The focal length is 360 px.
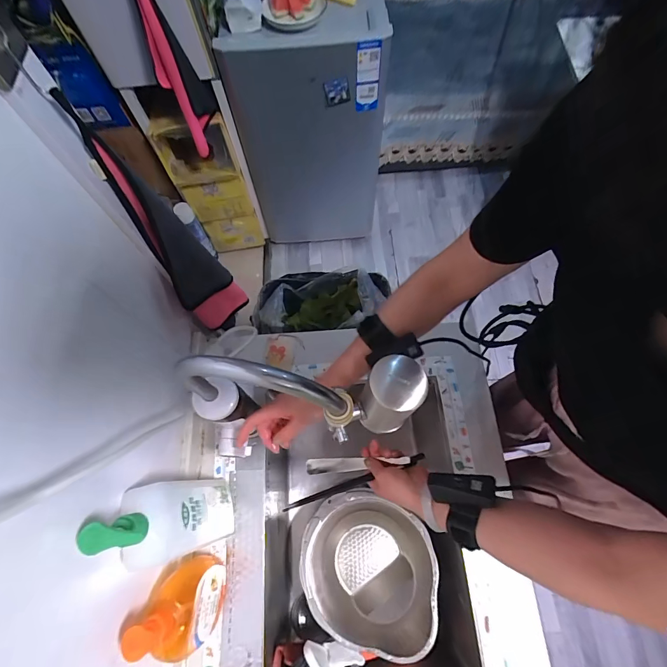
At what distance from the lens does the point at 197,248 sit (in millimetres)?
570

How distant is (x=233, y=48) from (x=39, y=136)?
783 millimetres

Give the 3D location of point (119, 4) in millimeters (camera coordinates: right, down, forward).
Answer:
(-447, -686, 750)

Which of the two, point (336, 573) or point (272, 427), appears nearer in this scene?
point (272, 427)

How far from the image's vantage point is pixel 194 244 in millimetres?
561

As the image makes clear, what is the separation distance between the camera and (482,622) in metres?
0.519

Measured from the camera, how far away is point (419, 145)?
65.26 inches

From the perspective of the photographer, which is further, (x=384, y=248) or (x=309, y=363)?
(x=384, y=248)

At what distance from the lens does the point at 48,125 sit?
33.5 cm

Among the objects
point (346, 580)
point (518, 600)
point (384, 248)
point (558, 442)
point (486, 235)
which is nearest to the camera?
point (486, 235)

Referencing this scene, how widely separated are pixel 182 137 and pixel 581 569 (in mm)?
1295

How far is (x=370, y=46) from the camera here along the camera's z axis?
93.9 centimetres

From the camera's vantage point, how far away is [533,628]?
518 mm

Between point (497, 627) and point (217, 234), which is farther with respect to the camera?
point (217, 234)

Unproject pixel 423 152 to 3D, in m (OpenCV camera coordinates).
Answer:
(0.417, -0.848, 1.699)

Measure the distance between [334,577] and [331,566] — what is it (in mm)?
17

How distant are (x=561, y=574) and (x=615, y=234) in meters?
0.343

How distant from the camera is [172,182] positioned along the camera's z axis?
125.4cm

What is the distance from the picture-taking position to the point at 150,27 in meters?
0.793

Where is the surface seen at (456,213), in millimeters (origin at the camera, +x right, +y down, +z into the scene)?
(568, -556, 1690)

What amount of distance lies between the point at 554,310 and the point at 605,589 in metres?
0.280

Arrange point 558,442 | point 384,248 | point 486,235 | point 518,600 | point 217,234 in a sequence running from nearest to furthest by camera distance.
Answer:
point 486,235 < point 558,442 < point 518,600 < point 217,234 < point 384,248

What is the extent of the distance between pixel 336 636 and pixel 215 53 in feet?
4.152
